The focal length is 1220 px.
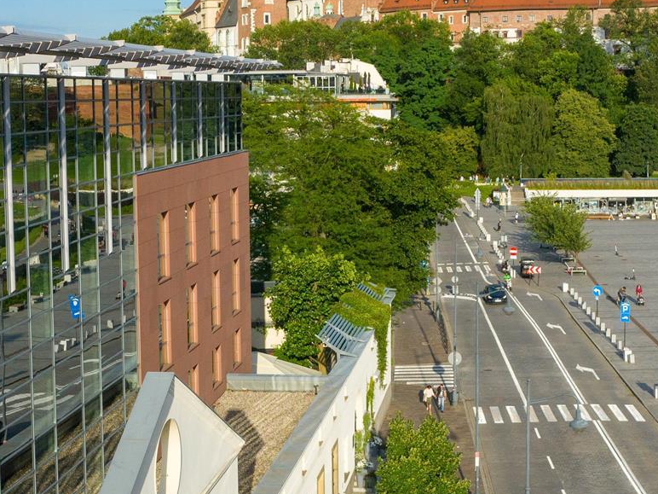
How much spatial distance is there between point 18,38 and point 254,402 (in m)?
21.1

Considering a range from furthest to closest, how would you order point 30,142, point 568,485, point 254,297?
point 254,297, point 568,485, point 30,142

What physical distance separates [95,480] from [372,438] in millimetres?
20411

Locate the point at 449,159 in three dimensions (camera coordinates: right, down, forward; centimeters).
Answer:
(688, -497, 6958)

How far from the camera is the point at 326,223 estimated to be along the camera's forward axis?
64.3 metres

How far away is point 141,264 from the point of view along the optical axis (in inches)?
1252

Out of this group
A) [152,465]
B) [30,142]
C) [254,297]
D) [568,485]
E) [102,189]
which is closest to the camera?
[152,465]

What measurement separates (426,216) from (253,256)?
10019 millimetres

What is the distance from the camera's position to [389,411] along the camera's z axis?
5231 centimetres

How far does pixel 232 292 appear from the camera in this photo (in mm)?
41017

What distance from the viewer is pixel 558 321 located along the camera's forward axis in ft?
232

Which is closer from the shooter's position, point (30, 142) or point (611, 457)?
point (30, 142)

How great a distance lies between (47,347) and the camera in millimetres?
25203

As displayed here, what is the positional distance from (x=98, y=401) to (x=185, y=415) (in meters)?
7.94

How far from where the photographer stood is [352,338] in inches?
1812

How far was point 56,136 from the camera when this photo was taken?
26221 millimetres

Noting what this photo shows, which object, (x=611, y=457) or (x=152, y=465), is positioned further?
(x=611, y=457)

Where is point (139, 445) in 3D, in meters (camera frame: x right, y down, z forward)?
(-2.87, 3.00, 18.72)

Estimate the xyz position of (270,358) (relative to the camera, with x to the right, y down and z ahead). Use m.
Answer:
(-2.29, 4.38, 48.40)

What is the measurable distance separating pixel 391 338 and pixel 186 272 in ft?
86.2

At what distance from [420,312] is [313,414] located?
4014 cm

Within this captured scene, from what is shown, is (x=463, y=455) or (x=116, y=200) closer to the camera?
(x=116, y=200)

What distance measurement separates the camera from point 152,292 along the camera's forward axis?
1293 inches
